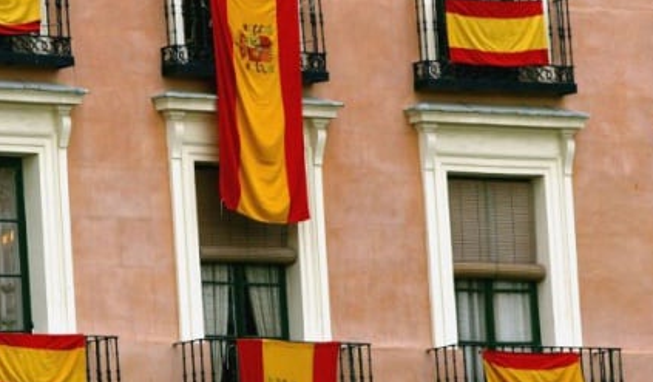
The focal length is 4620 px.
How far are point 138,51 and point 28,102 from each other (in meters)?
1.86

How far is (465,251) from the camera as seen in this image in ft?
191

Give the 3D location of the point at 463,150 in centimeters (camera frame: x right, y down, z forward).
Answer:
(172, -50, 5786)

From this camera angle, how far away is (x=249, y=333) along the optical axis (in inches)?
2219

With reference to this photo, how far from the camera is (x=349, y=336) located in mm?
56575

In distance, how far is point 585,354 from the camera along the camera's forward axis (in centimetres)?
5818

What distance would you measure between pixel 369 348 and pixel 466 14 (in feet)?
14.9

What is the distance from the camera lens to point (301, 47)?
5677cm

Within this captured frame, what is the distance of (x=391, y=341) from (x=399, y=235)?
136 centimetres

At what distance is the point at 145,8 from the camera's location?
2199 inches

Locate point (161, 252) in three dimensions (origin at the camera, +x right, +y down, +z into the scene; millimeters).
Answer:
(-1977, 739, 55334)

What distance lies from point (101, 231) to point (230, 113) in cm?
227

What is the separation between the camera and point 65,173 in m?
54.7

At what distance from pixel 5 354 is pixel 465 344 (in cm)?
694

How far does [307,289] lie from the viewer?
56.5 m

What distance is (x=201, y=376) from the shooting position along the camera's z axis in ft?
181

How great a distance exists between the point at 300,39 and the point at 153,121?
2377 mm

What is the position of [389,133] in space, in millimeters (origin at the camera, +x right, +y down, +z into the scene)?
(787, -710, 57430)
